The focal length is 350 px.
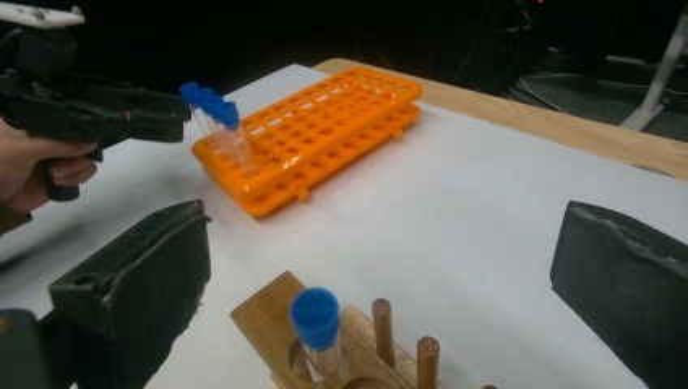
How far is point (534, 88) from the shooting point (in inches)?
67.82

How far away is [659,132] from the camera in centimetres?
131.7

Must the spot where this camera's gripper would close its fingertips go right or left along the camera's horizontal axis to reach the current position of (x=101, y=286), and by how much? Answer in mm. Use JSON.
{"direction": "left", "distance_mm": 47}

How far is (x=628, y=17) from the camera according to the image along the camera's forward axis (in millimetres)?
1642

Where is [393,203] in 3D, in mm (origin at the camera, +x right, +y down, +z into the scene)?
(47, 9, 332)

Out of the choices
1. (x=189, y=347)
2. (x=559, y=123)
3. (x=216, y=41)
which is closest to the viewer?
(x=189, y=347)

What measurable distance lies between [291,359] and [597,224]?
0.399 ft

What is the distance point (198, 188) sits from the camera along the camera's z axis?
39.8 centimetres

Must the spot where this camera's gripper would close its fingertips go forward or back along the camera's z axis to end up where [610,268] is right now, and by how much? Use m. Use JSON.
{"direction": "back", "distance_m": 0.042}

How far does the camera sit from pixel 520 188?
32.1 centimetres

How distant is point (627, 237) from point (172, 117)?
0.309 metres

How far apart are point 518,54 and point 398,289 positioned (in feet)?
5.950

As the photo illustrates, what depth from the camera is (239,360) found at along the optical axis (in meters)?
0.237

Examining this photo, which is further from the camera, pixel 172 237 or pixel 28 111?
pixel 28 111

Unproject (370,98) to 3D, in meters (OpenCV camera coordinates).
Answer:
(0.031, -0.108, 0.399)

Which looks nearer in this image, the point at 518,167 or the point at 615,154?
the point at 518,167

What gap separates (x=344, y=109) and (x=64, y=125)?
0.253m

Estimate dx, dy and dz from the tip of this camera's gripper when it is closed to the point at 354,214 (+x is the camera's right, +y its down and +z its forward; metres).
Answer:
(0.002, 0.013, 0.216)

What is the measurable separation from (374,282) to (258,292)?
0.384ft

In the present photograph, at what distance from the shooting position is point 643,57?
1.689 m

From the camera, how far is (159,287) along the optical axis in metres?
0.069

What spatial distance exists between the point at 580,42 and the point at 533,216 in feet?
5.392

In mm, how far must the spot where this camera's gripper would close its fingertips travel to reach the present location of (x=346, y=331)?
66

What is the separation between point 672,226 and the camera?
0.265 metres

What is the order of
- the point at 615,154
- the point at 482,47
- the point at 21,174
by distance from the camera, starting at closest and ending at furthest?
the point at 21,174, the point at 615,154, the point at 482,47

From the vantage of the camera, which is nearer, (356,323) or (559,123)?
(356,323)

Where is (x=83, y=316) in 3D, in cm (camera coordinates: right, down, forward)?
(-4.1, 2.0, 5.5)
